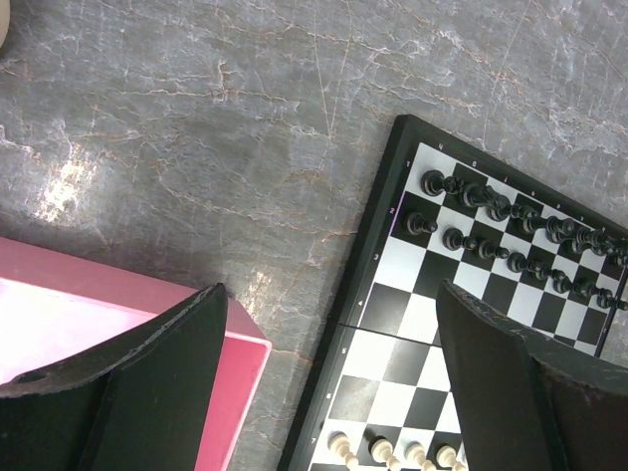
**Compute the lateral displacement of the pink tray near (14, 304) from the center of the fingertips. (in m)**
My estimate is 0.159 m left.

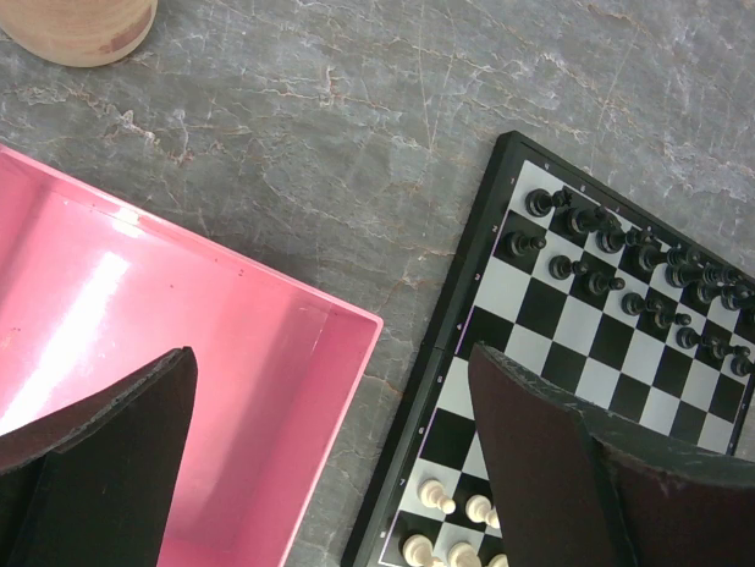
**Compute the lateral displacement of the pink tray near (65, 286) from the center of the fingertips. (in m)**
My estimate is 0.130 m left.

